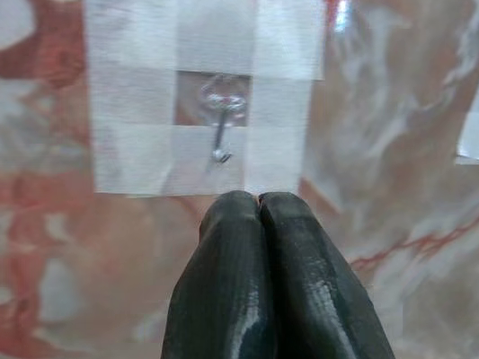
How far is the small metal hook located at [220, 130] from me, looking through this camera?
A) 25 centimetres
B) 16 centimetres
B

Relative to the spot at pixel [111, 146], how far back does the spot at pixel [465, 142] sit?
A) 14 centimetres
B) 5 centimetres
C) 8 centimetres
C

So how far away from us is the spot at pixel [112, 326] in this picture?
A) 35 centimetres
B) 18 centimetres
B

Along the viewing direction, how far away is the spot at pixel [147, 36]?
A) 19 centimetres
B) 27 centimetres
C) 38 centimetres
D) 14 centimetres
D

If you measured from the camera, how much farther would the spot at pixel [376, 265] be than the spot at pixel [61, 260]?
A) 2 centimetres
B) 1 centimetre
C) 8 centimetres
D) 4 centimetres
C

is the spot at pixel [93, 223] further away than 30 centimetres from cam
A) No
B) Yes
A

